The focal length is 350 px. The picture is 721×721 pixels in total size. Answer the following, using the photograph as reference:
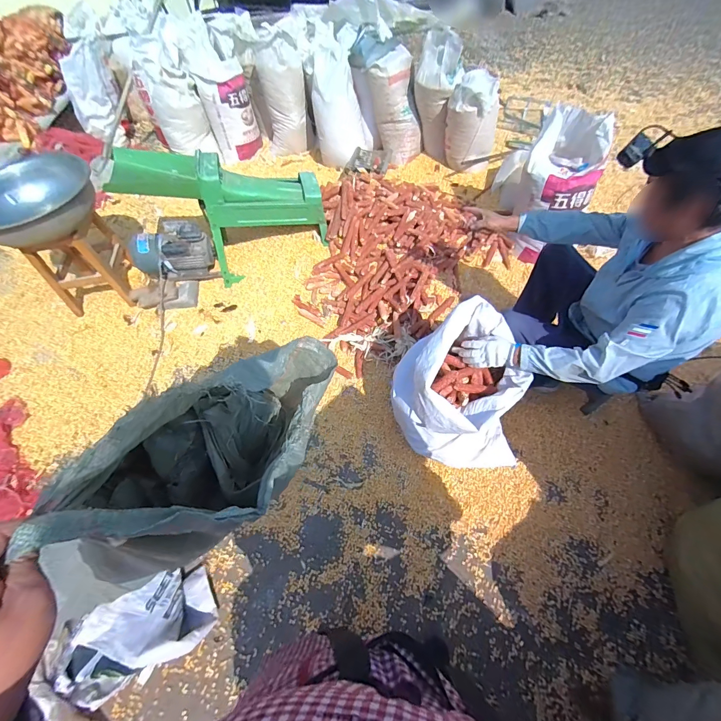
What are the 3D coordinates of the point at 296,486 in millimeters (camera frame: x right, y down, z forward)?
(-247, 489, 1358)

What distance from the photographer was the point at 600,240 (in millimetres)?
1190

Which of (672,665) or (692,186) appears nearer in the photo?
(692,186)

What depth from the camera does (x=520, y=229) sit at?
1242 millimetres

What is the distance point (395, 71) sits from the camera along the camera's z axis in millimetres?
2289

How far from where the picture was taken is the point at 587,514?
1264mm

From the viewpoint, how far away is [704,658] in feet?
3.302

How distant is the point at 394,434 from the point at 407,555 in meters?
0.440

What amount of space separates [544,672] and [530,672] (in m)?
0.045

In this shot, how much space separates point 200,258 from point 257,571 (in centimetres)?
152.3

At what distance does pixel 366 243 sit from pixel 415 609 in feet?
5.197

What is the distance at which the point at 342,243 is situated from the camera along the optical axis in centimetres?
185.5

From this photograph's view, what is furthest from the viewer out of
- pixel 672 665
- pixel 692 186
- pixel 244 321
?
pixel 244 321

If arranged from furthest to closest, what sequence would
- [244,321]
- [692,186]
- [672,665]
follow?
[244,321] → [672,665] → [692,186]

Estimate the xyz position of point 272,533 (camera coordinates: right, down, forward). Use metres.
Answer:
(-0.322, 0.631, 1.280)

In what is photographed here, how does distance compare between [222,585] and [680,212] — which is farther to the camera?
[222,585]

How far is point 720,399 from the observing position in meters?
1.103

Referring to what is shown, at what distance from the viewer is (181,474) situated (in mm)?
690

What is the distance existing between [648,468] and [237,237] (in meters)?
2.212

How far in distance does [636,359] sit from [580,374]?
13.5 centimetres

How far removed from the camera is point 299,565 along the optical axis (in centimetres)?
121.7

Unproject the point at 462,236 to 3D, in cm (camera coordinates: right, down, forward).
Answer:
(57.1, -69.1, 195.8)

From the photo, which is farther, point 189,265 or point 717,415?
point 189,265
